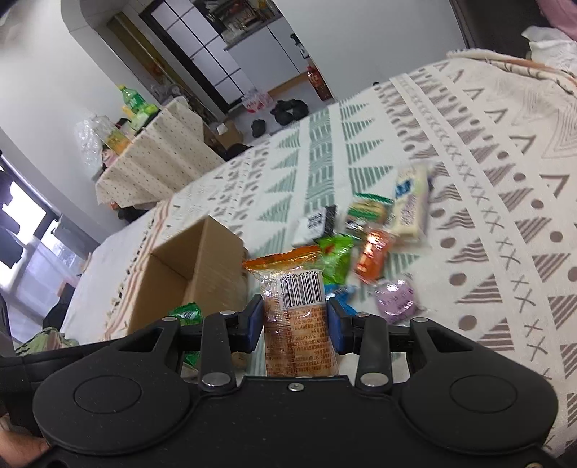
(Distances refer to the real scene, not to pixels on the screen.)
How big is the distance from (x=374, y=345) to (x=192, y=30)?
3.596m

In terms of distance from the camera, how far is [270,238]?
428 mm

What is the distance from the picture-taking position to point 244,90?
9.827 ft

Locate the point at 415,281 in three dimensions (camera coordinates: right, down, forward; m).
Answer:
(0.121, 0.046, 0.252)

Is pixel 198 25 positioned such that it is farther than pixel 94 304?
Yes

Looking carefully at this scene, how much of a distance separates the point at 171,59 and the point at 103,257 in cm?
289.8

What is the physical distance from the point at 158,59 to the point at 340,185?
3.522 meters

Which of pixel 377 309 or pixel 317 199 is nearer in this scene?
pixel 377 309

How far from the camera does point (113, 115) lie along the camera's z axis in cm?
146.6

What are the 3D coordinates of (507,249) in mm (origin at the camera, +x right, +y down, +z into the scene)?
(209, 13, 206)

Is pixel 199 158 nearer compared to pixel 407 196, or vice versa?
pixel 407 196

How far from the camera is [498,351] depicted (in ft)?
0.536

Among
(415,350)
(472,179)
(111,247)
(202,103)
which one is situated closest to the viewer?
(415,350)

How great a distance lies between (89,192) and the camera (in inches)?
57.68

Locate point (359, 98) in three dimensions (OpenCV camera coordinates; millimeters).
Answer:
(151, -329, 567)

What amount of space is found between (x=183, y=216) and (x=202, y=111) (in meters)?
2.918

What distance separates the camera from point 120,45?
214.1 cm

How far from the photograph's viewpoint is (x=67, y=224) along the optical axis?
165.8cm

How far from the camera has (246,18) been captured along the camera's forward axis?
2119 millimetres

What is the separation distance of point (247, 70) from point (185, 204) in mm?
2292

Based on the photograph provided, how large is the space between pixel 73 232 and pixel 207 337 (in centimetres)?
254.4

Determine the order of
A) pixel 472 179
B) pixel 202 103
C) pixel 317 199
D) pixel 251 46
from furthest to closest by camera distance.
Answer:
pixel 202 103 > pixel 251 46 > pixel 317 199 > pixel 472 179

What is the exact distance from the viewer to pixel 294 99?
2047mm
